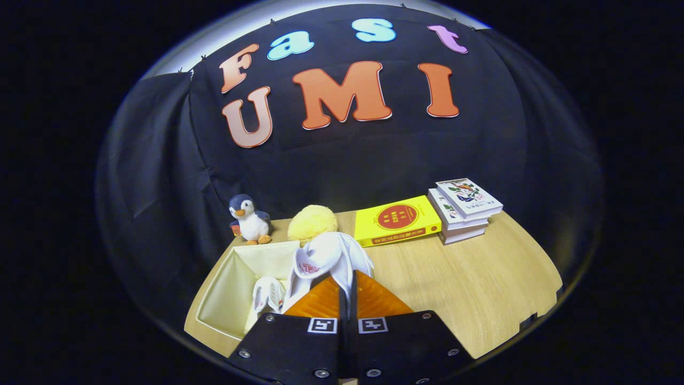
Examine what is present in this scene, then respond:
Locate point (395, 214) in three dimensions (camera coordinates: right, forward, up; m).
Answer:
(0.150, 0.543, -0.056)

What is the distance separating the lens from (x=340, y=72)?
0.510 m

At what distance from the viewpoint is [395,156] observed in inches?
26.84

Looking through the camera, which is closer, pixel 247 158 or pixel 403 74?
pixel 403 74

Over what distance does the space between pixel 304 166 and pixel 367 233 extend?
440 mm

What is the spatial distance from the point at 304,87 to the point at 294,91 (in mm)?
47

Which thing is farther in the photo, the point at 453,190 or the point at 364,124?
the point at 364,124

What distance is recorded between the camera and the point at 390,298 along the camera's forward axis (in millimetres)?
94

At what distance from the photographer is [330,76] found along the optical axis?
52.3 centimetres

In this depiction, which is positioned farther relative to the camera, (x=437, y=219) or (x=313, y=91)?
(x=313, y=91)

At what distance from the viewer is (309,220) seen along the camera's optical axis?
508mm

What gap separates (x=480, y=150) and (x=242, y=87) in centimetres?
116.4

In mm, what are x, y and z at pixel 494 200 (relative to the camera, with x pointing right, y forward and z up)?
(473, 420, -5)

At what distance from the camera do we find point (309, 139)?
2.223ft

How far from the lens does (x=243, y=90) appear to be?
55.6cm

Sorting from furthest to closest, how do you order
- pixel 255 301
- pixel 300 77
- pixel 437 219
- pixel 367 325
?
pixel 300 77, pixel 437 219, pixel 255 301, pixel 367 325

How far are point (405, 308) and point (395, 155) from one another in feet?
2.227

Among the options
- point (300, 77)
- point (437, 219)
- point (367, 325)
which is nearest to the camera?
point (367, 325)

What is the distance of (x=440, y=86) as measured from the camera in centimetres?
49.4

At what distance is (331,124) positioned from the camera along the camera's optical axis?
2.092 feet

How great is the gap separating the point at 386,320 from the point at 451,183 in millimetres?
662

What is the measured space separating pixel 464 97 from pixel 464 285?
0.795 meters

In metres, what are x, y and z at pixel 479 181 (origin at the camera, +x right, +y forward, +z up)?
(0.641, 0.677, 0.100)
